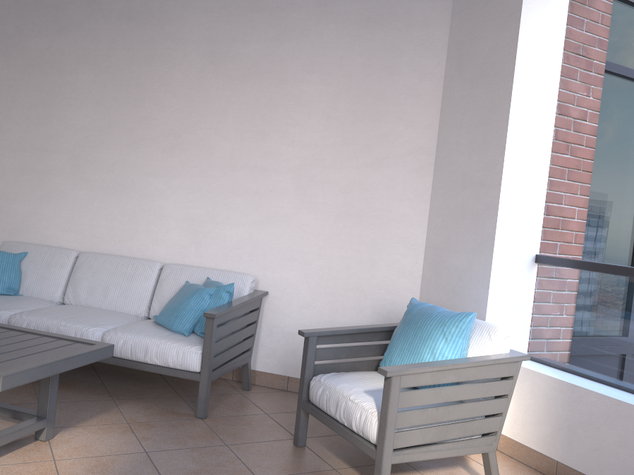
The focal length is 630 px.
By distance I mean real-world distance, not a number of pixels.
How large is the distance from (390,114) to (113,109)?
6.69 feet

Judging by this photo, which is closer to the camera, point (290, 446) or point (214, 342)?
point (290, 446)

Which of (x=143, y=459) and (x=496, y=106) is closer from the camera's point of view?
(x=143, y=459)

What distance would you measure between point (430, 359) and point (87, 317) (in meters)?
2.17

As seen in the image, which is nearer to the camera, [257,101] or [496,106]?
[496,106]

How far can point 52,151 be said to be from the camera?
4696 mm

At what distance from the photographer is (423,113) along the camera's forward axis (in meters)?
3.92

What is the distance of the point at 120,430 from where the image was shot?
317 cm

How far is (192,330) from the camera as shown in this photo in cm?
369

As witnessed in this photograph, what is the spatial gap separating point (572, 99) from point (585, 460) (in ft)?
6.47

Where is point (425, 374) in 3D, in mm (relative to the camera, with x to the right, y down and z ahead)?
(455, 575, 2626)

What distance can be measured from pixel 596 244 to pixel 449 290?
4.26 ft

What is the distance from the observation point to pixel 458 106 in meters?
3.75

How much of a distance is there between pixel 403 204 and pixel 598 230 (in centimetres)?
142

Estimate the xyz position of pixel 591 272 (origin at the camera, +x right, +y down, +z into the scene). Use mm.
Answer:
(1431, 182, 3268)

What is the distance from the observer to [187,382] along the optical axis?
4.14 metres

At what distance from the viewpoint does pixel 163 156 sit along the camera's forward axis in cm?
444

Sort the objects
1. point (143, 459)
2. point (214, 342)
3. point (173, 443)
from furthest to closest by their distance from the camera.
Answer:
1. point (214, 342)
2. point (173, 443)
3. point (143, 459)

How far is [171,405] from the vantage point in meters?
3.64

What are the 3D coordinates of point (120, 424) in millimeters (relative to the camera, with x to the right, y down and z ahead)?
(-1020, 974, 3250)

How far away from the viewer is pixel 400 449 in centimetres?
261

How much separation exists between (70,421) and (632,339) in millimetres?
2838

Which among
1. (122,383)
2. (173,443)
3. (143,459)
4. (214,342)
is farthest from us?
(122,383)
